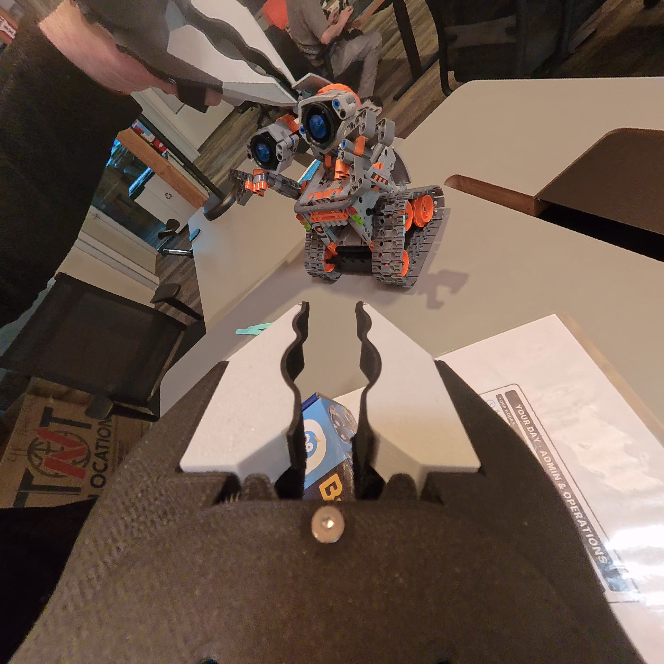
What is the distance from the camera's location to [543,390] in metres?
0.21

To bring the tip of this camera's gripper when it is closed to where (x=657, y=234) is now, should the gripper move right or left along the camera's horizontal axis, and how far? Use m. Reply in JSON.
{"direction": "right", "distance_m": 0.255}

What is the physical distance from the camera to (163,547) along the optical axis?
0.05m

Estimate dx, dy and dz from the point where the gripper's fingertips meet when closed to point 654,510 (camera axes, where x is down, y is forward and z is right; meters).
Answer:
(0.117, 0.006, 0.183)

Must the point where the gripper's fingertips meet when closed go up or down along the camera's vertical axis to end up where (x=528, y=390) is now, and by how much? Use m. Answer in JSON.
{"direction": "down", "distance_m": 0.061}

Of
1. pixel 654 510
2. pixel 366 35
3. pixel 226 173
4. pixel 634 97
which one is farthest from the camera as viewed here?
pixel 226 173

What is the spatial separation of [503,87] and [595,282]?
352 mm

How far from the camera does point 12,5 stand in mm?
2911

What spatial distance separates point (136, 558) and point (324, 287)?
0.38 m

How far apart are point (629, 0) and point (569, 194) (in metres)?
2.71

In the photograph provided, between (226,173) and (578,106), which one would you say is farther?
(226,173)

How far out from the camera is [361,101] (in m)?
2.57

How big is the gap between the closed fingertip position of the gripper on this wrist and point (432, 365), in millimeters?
74

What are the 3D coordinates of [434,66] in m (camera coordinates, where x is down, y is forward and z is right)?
(-2.414, 2.537, 0.931)

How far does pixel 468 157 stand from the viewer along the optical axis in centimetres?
37.0

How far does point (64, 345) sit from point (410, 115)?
2.87 metres

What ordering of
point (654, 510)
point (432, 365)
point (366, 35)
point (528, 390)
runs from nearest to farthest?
point (432, 365)
point (654, 510)
point (528, 390)
point (366, 35)

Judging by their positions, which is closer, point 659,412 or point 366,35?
point 659,412

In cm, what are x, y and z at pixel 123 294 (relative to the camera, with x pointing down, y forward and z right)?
(-43.5, 326.1, -243.5)

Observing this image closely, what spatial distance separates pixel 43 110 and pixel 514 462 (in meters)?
0.43

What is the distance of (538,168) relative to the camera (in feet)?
0.99

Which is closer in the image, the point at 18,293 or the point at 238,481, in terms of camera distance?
the point at 238,481

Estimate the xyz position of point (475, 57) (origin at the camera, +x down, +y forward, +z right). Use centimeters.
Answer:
(-123.7, 125.7, 64.9)

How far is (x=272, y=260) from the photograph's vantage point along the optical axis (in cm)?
80.9

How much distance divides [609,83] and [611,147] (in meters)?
0.10

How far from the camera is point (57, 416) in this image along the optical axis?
1.88 m

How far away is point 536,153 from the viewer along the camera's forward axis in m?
0.31
